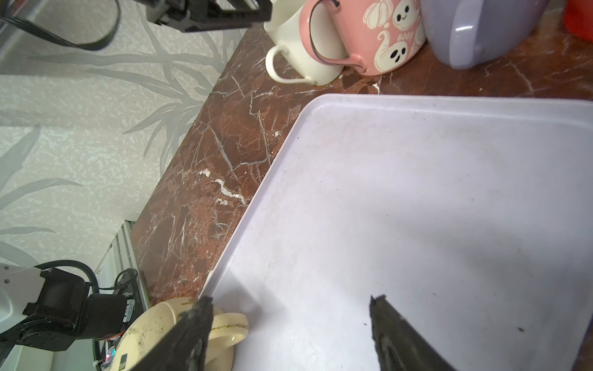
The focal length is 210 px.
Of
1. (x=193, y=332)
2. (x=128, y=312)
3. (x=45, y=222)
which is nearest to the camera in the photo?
(x=193, y=332)

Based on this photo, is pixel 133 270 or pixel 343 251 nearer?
pixel 343 251

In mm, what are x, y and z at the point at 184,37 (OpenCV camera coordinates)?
(-297, -399, 596)

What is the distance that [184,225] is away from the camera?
0.40 m

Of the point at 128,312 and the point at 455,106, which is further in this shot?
the point at 128,312

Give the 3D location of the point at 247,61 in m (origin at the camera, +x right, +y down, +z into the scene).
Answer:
(-0.104, -0.297, 0.527)

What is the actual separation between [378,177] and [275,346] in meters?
0.18

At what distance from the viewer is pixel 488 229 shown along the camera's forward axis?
143 mm

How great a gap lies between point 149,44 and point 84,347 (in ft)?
2.25

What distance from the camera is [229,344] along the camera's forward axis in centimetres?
20.7

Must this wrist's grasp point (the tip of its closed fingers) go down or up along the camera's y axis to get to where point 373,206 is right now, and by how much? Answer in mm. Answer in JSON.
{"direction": "up", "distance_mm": 33}

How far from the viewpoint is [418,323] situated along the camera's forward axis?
0.15 m

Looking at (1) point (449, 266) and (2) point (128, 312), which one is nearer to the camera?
(1) point (449, 266)

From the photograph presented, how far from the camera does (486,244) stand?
0.14 meters

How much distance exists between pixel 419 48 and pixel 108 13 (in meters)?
0.67

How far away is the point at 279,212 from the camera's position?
0.26 metres

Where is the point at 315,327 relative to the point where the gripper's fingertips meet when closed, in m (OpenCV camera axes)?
(0.025, 0.067, 0.092)

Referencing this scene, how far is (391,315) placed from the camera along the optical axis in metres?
0.08

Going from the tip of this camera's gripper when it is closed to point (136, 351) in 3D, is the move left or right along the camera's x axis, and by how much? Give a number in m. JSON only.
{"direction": "left", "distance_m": 0.129}

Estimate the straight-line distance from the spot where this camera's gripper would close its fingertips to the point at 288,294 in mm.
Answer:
131

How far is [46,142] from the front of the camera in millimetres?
479

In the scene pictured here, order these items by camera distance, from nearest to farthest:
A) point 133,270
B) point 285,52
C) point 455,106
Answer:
point 455,106
point 285,52
point 133,270

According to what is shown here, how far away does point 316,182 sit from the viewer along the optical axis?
0.811 ft

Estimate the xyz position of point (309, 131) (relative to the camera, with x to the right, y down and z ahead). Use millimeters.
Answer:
(28, -72, 288)

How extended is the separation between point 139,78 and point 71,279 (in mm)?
472

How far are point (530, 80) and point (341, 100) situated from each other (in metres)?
0.16

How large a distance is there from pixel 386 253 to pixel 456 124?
121 mm
